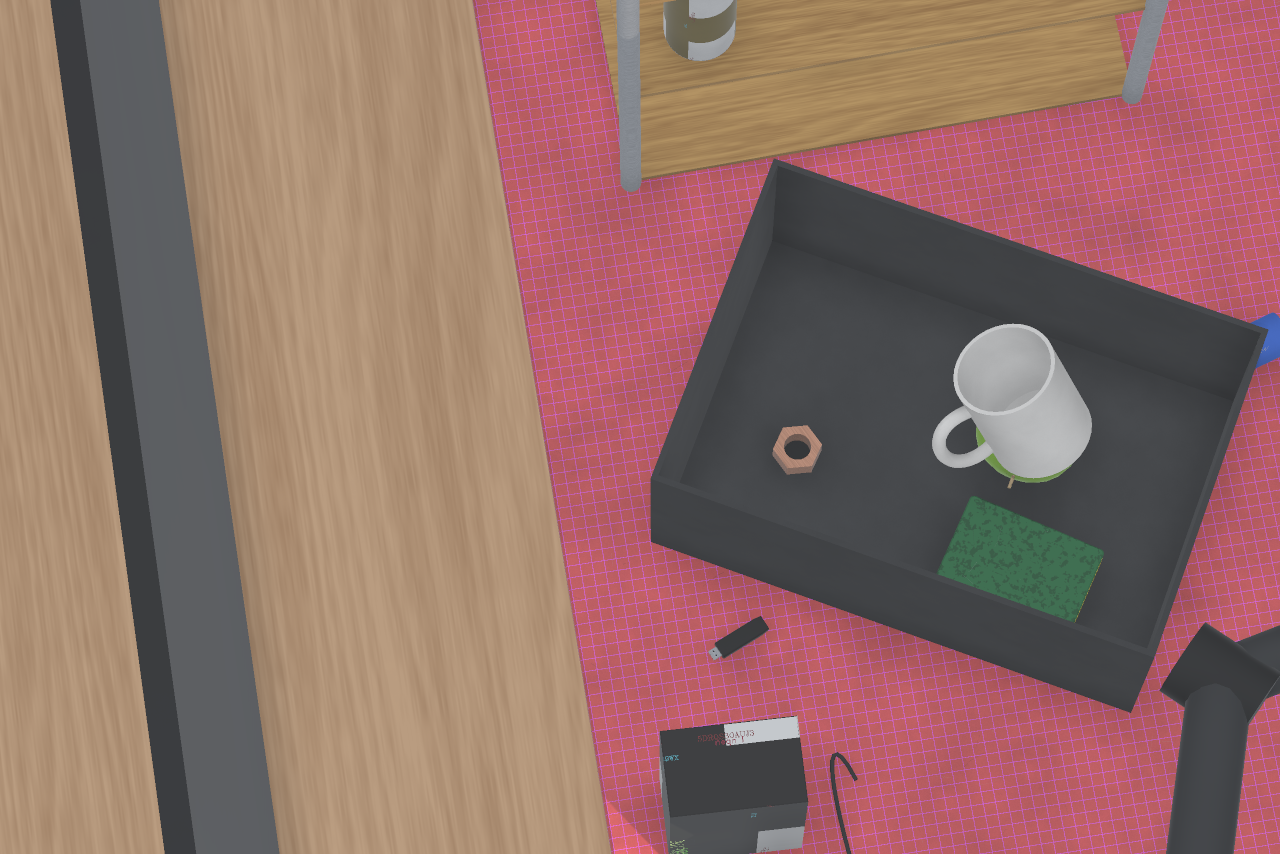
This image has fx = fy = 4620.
Give the 3D distance separating the mug @ (1016, 404) and the plug @ (739, 638). Roughly is fine. Tell me briefly.

The vector from the mug @ (1016, 404) to the plug @ (739, 638) has a length of 1 foot.

Checking: how far is the mug @ (1016, 404) from my camera right now? Roughly is fine. Tell me briefly.

Seen from the camera, the mug @ (1016, 404) lies at a depth of 11 feet.

Does the sponge @ (1020, 560) measure wider than 0.3 feet across? Answer yes or no.

No

Is the mug @ (1016, 404)'s width under 0.5 feet? Answer yes or no.

Yes

